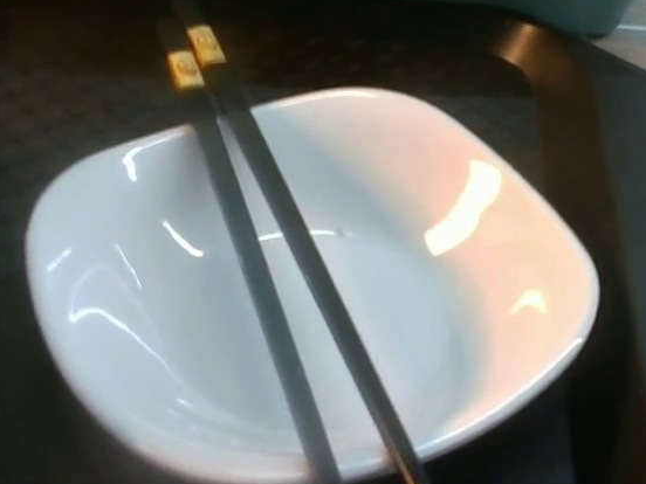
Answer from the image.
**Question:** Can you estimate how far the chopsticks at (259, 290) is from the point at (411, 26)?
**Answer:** The chopsticks at (259, 290) lie at a distance from the point at (411, 26) of about 154 mm.

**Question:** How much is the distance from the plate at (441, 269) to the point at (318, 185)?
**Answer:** From the plate at (441, 269) to the point at (318, 185) it is 44 mm.

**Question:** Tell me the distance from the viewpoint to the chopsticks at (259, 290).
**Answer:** Measured from the camera, the chopsticks at (259, 290) are 275 mm away.

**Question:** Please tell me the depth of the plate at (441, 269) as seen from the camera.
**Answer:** The picture puts the plate at (441, 269) at a depth of 287 mm.

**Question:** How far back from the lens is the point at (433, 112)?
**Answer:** The picture puts the point at (433, 112) at a depth of 301 mm.

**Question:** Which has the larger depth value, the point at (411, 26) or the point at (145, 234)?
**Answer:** Measured from the camera, the farther of the point at (411, 26) and the point at (145, 234) is the point at (411, 26).

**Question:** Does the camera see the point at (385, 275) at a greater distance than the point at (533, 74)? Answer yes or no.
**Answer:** No

